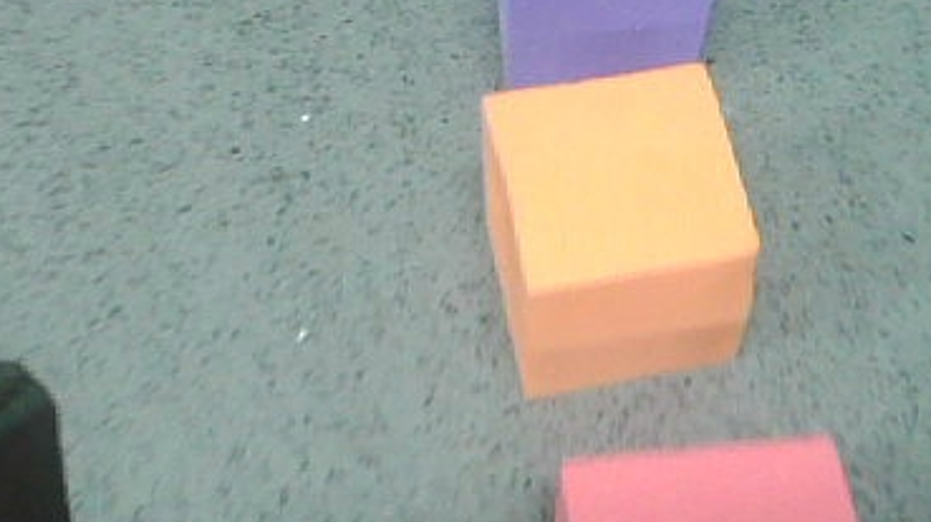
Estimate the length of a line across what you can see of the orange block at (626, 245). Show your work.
True size ≈ 8.0 cm
Edge pixels: (595, 79), (650, 371)
Apparent size = √((650 - 595)² + (371 - 79)²) = 297 px
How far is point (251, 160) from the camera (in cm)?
38.2
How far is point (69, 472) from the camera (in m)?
0.32
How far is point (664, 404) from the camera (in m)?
0.34
